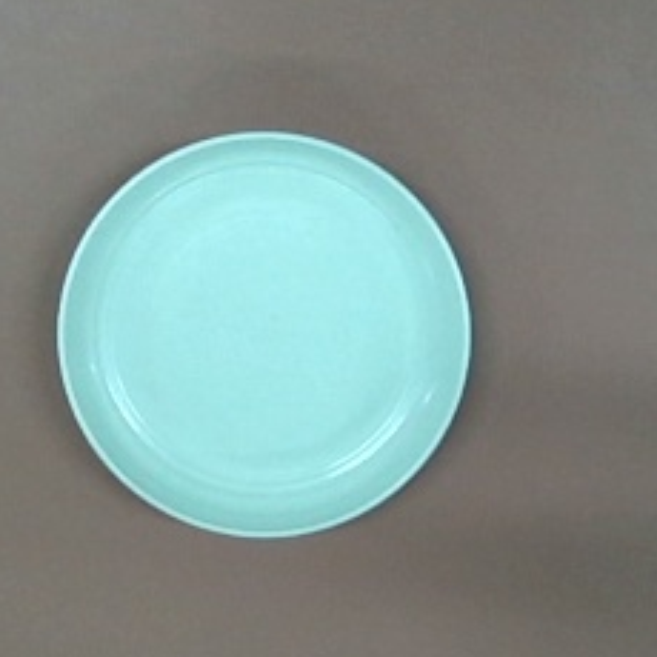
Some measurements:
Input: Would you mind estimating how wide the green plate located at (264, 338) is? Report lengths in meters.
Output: It measures about 0.201 m.
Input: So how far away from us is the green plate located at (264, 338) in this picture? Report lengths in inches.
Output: Roughly 21.8 in from the viewpoint.
